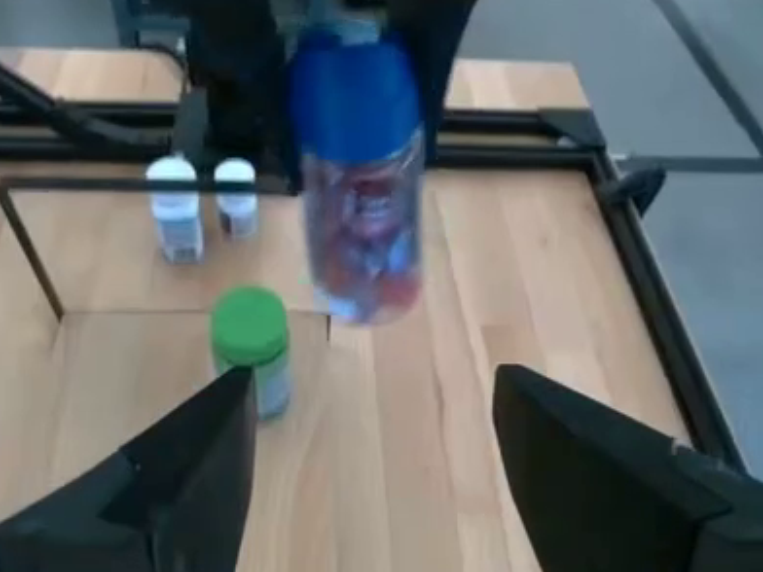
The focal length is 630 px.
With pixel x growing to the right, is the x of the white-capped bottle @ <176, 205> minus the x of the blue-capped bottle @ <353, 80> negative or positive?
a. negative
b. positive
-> a
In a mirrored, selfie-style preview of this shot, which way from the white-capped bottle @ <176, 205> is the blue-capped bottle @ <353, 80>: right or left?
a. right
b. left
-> b
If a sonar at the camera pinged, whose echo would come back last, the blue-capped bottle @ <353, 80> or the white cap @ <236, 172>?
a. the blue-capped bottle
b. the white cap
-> b
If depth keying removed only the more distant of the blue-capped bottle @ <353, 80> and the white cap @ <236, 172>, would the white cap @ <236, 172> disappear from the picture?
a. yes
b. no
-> a
